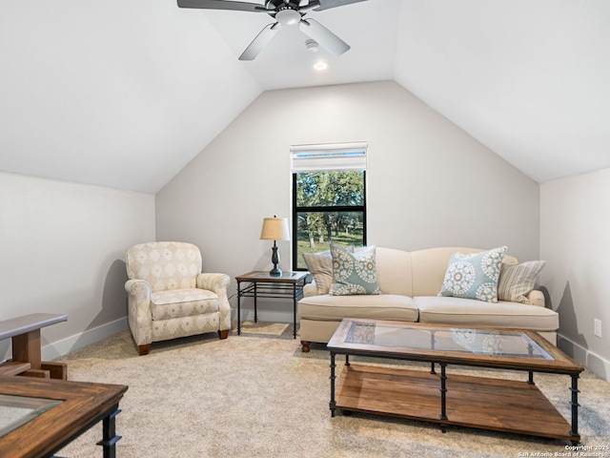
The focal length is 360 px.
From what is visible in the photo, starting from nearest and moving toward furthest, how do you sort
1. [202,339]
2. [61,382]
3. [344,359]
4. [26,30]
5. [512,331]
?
[61,382] → [26,30] → [512,331] → [344,359] → [202,339]

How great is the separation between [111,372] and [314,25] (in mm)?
2854

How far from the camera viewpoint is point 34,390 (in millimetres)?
1137

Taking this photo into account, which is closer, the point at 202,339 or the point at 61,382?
the point at 61,382

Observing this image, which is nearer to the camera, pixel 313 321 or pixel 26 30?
pixel 26 30

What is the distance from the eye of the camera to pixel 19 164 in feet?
8.55

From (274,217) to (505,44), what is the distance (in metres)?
2.66

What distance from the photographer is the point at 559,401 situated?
221 centimetres

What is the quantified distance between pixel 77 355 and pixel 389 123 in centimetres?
376

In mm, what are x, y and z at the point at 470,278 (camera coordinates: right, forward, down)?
(1442, 3100, 428)

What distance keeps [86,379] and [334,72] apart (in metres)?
3.51

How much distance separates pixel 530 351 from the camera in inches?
76.5

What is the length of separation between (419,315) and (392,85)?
250cm

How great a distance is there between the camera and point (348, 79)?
3.92m

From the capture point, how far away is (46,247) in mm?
2908

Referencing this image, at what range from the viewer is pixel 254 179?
4203 millimetres

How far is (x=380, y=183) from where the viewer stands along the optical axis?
12.9 feet

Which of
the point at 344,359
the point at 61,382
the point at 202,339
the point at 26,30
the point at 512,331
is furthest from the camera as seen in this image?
the point at 202,339

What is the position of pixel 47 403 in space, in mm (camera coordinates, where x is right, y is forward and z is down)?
(-770, 1062, 520)

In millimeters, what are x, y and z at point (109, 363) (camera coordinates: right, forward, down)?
(-1591, 2887, 1088)

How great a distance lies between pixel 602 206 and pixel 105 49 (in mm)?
3633

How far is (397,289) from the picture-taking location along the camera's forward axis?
3484mm
